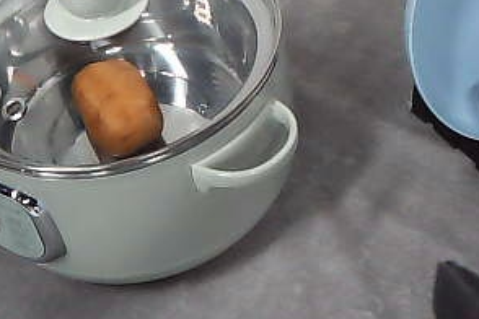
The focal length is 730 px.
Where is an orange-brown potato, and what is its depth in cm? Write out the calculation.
Position in the image: (114, 98)
Edges: (84, 120), (152, 92)
Size in pixels = √((152 − 84)² + (120 − 92)²) = 74 px
True size ≈ 5.3 cm
Depth = focal length × true size ÷ size in pixels = 730 × 5.3 ÷ 74 = 52.3 cm
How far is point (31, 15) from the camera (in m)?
0.57
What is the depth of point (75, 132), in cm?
60.3
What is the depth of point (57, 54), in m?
0.59
